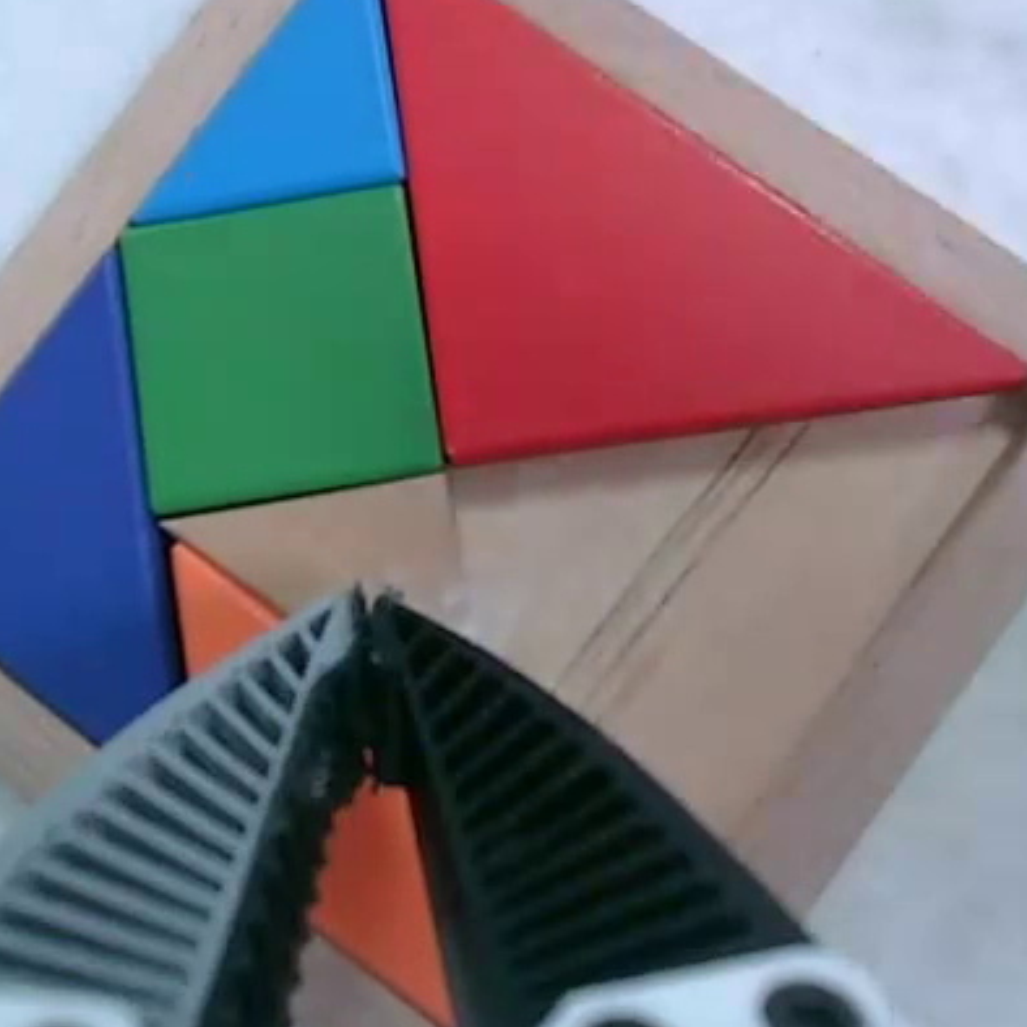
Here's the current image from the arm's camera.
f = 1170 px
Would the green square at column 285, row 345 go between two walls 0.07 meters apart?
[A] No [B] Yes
[B] Yes

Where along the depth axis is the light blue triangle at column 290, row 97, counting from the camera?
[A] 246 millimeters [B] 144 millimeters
[B] 144 millimeters

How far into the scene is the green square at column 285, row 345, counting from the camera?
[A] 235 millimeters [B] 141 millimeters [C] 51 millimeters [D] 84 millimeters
[B] 141 millimeters

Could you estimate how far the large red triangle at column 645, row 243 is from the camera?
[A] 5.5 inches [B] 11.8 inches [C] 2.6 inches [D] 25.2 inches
[A] 5.5 inches

